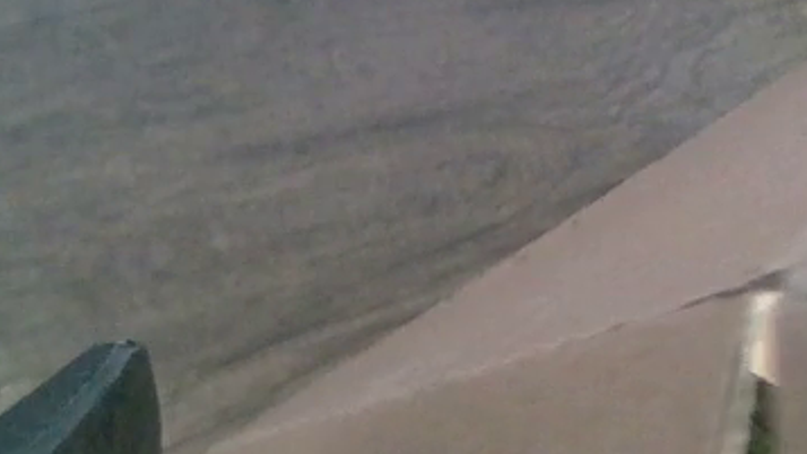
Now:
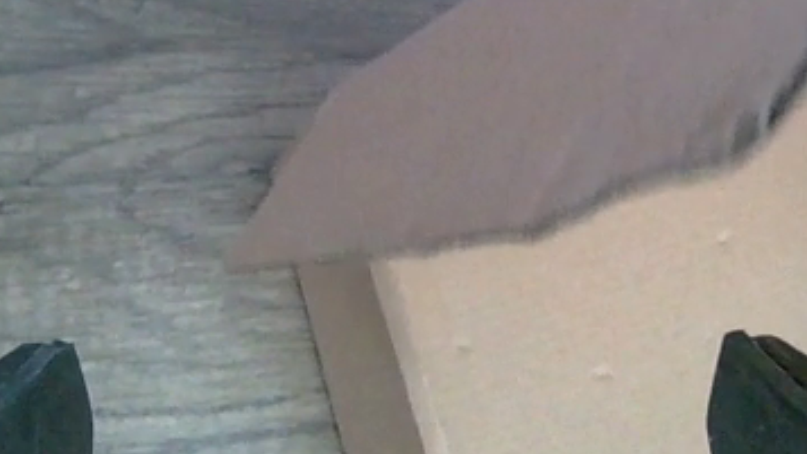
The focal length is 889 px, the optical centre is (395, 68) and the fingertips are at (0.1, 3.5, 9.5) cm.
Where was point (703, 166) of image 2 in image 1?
out of view
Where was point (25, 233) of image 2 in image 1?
out of view
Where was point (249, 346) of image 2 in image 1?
out of view
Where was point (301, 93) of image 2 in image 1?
[195, 422]
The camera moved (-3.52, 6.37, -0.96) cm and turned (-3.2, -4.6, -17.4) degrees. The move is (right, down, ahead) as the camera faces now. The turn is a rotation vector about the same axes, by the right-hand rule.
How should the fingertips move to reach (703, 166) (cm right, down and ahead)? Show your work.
Same point in image 1: out of view, so can't triangulate
Depth by eye ~ 11.0 cm
Right of the camera = (x - centre x) * depth / focal length = (703 - 395) * 11.0 / 889 = 3.8 cm
Down from the camera = (y - centre y) * depth / focal length = (166 - 68) * 11.0 / 889 = 1.2 cm
From the fingertips = (right, down, depth) - fingertips = (3.8, 1.2, 11.0) - (0.1, 3.5, 9.5) = (3.7, -2.3, 1.5) cm
Between the fingers? no
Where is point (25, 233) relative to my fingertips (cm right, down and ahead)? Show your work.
Same point in image 1: out of view, so can't triangulate
Depth by eye ~ 23.9 cm
Right of the camera = (x - centre x) * depth / focal length = (25 - 395) * 23.9 / 889 = -9.9 cm
Down from the camera = (y - centre y) * depth / focal length = (233 - 68) * 23.9 / 889 = 4.4 cm
From the fingertips = (right, down, depth) - fingertips = (-9.9, 4.4, 23.9) - (0.1, 3.5, 9.5) = (-10.0, 0.9, 14.4) cm
Between the fingers? no
